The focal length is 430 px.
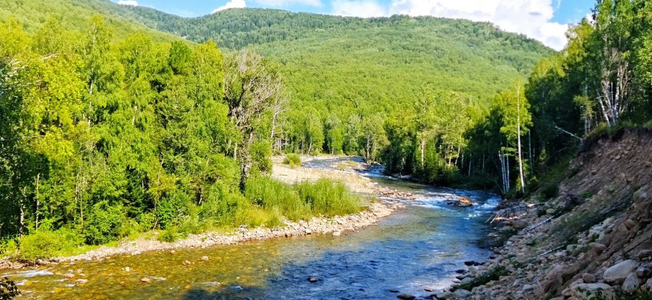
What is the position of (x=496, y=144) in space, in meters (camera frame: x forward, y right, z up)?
(56.66, 22.06, 0.68)

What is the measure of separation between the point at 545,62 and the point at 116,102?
205 ft

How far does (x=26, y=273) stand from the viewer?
19878 millimetres

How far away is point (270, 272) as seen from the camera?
21854 millimetres

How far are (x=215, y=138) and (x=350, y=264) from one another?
13.2 meters

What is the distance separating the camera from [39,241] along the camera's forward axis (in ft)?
71.0

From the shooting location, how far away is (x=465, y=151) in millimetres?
71297

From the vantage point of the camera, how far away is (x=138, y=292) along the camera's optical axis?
18137 millimetres

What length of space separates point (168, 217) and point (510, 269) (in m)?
20.5

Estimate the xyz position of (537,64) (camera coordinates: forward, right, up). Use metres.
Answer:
(66.73, 31.92, 12.90)

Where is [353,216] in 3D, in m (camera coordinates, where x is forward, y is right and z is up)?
(35.81, 2.32, -5.56)

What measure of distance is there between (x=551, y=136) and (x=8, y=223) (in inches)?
2065

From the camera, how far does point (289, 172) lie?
6392 centimetres

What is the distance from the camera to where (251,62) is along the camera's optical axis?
3556 centimetres

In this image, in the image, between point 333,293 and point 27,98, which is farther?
point 333,293

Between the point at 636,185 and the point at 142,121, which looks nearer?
the point at 636,185

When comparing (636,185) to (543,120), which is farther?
(543,120)

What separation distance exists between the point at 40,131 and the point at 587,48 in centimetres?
4885

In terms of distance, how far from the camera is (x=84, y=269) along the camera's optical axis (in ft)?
68.7

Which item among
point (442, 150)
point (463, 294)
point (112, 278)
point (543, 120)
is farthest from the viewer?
point (442, 150)

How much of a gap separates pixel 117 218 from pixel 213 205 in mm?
6298

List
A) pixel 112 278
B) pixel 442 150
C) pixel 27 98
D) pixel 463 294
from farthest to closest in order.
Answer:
pixel 442 150
pixel 112 278
pixel 463 294
pixel 27 98

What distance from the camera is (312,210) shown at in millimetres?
35192
